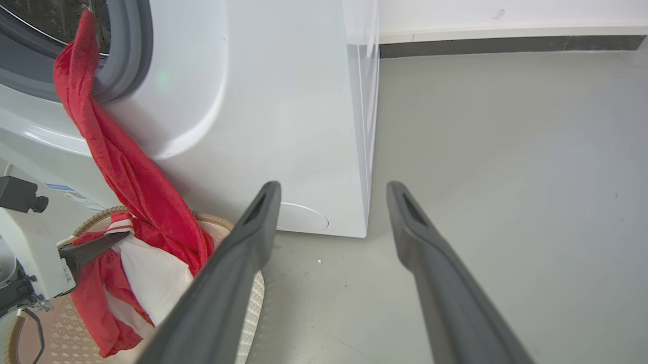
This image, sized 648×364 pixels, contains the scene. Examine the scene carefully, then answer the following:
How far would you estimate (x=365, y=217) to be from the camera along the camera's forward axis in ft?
1.35

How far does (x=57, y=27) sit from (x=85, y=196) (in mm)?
308

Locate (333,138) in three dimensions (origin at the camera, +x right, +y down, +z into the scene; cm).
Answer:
(0.9, -4.3, 26.1)

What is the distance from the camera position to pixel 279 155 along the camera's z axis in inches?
11.68

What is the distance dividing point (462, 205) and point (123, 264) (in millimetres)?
543

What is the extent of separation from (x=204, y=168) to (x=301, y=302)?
0.27 metres

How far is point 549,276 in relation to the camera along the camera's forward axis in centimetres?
40.0

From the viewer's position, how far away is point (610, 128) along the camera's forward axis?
0.52m

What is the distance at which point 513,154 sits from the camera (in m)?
0.53

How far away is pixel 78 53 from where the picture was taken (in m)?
0.25

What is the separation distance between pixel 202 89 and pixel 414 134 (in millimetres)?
480

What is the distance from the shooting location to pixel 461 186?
1.683ft

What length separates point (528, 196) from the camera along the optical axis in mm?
478

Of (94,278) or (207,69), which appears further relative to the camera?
(94,278)

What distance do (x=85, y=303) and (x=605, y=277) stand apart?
2.482 ft

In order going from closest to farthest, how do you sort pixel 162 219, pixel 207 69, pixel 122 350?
pixel 207 69
pixel 162 219
pixel 122 350

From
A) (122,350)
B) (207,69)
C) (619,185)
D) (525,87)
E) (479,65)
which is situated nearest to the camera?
(207,69)

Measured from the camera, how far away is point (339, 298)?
0.44 meters

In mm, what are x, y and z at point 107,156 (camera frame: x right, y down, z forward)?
(-245, -28, 301)

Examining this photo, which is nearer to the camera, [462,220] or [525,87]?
[462,220]

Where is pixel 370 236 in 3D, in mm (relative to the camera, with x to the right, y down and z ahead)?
(83, 98, 489)

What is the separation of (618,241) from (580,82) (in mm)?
415
